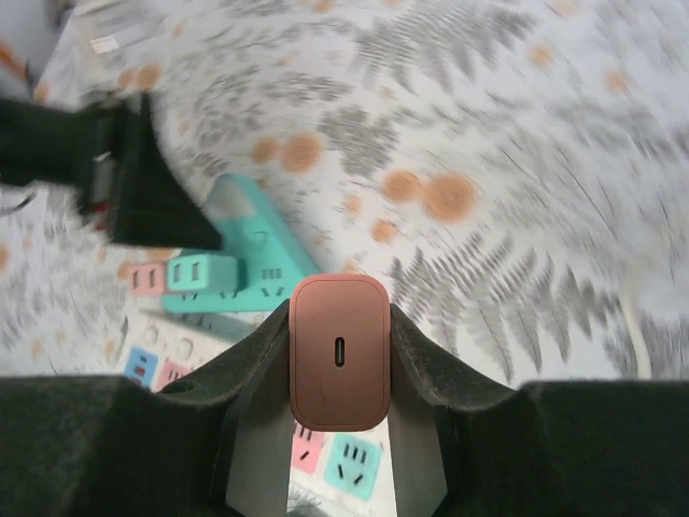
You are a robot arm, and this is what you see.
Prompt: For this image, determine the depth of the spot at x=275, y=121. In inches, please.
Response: ~16.4 in

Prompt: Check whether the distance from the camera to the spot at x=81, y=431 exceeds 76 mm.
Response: no

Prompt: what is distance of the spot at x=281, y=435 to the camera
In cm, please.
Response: ~11.0 cm

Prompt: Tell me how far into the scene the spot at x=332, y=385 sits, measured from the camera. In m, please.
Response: ~0.112 m

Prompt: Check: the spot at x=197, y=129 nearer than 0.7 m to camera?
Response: yes

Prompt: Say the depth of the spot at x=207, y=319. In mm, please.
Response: ~386 mm

